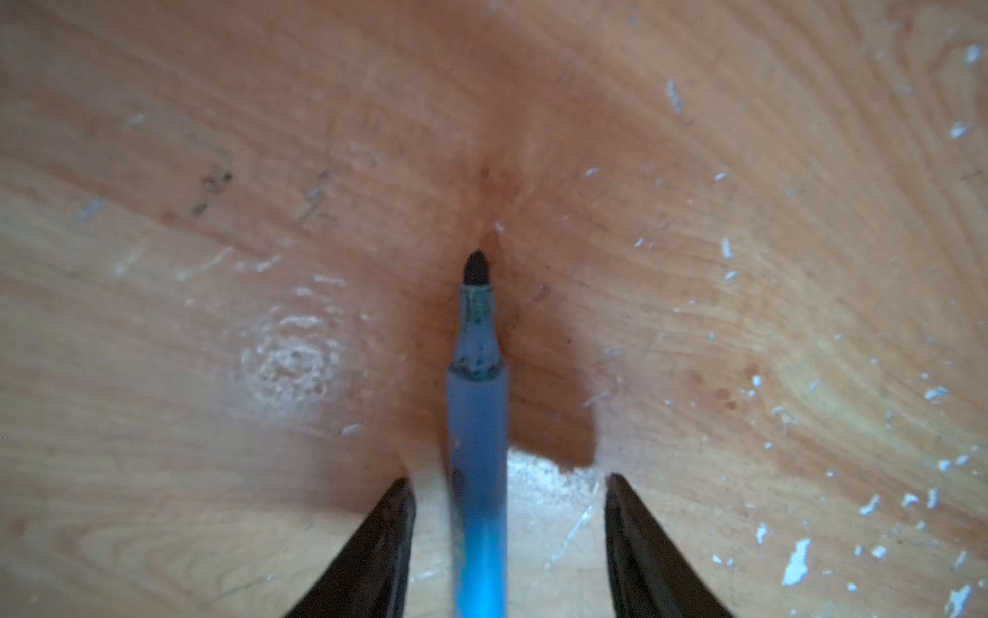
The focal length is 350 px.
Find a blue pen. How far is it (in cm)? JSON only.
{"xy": [478, 370], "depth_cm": 7.9}
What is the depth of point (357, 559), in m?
0.07
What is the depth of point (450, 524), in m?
0.10
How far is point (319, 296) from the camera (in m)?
0.08
